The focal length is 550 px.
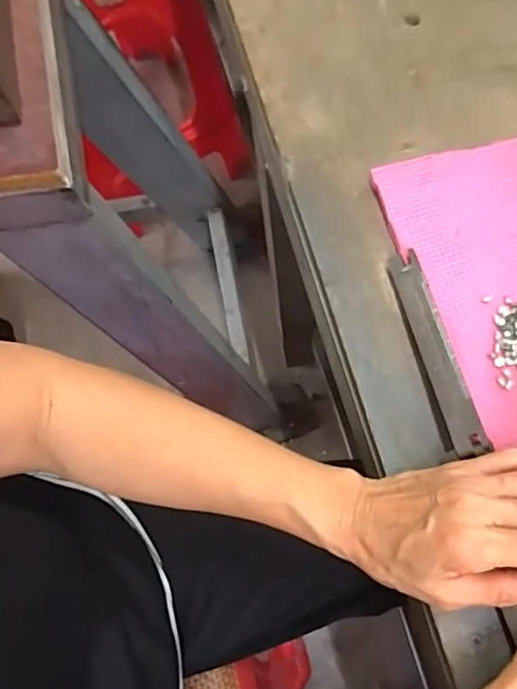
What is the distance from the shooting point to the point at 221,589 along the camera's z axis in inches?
18.16

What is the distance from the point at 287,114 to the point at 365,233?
11.4 centimetres

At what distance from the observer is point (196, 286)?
47.20 inches

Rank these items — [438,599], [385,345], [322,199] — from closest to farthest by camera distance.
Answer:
1. [438,599]
2. [385,345]
3. [322,199]

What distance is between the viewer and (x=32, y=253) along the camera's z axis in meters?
0.569

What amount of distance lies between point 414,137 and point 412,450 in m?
0.244

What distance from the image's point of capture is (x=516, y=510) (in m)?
0.267

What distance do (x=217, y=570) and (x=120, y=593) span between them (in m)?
0.098

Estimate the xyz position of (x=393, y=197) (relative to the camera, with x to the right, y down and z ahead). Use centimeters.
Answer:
(9.9, -10.3, 39.9)

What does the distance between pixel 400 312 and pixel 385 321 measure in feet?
0.048

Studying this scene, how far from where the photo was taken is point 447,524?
26.6 centimetres

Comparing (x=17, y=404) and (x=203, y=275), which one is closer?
(x=17, y=404)

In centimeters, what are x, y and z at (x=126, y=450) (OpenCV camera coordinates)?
(-7.5, 6.4, 33.5)

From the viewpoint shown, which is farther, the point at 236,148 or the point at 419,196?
the point at 236,148

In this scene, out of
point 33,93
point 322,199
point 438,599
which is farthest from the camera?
point 33,93

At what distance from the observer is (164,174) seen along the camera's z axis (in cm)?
94.3

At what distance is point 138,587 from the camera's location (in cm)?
41.1

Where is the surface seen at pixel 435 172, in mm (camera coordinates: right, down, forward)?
(132, -124, 406)

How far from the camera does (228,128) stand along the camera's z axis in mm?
1184

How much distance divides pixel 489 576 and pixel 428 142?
0.329 m

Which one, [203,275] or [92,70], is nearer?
[92,70]

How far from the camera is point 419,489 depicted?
0.303 m

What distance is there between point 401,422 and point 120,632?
23.1cm
